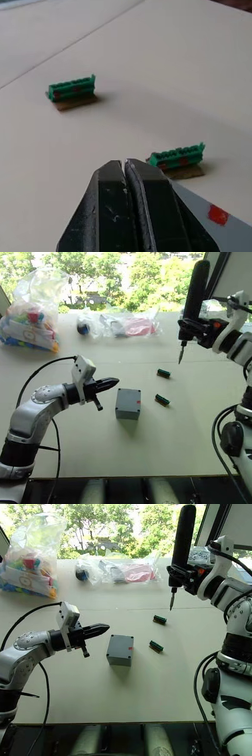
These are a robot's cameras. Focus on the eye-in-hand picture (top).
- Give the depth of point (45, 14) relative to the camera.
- 17.9 in
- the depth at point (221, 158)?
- 11.5 in
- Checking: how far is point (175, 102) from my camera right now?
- 13.6 in
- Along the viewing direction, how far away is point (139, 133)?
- 11.6 in
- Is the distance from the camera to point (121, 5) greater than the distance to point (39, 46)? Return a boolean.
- true
